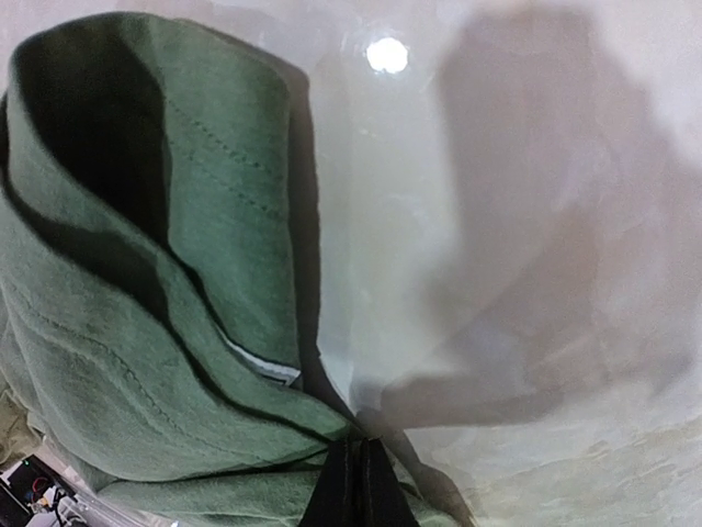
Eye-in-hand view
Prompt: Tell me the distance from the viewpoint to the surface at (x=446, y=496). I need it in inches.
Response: Roughly 4.3 in from the viewpoint.

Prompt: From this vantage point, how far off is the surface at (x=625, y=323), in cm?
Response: That's 6.8 cm.

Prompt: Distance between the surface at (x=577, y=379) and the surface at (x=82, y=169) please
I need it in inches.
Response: Somewhere around 5.0 in.

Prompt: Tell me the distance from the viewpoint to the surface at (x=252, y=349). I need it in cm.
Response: Roughly 8.0 cm from the viewpoint.

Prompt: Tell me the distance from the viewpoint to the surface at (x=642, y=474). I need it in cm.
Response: Its depth is about 8.4 cm.

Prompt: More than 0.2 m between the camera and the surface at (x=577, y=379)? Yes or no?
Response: no

